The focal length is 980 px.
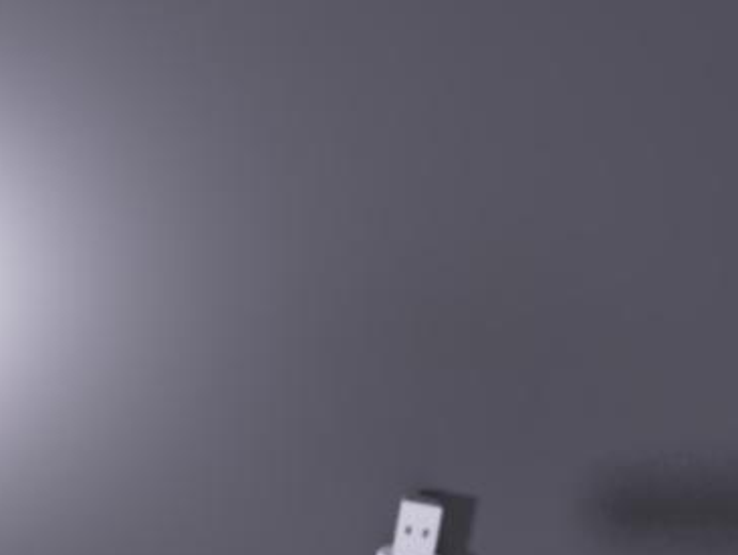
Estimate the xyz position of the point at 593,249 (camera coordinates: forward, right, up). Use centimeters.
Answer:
(20.2, 4.7, 0.6)

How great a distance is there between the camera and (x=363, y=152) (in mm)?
206

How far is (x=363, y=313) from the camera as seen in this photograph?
0.676ft

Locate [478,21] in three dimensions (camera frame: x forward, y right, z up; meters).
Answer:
(0.203, 0.023, 0.053)

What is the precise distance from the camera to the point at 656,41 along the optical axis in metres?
0.200

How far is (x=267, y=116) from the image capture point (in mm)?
207

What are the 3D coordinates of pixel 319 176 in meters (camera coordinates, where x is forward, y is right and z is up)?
(0.206, -0.010, 0.021)

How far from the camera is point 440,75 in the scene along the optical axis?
0.669 feet

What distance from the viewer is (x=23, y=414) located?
0.212 metres

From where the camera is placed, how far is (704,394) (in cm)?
20.1

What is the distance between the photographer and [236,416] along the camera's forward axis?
0.209m

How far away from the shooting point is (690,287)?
0.658 feet
